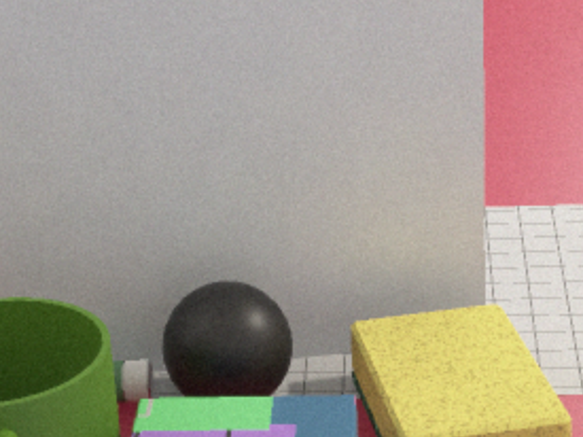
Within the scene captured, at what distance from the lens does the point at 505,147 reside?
107.5 cm

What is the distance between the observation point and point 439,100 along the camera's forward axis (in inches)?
32.00

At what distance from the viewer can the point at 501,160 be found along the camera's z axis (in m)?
1.06

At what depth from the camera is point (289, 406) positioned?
0.72 m

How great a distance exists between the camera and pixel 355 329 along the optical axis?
816 millimetres

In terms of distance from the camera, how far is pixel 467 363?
0.78 m

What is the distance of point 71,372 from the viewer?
755 mm
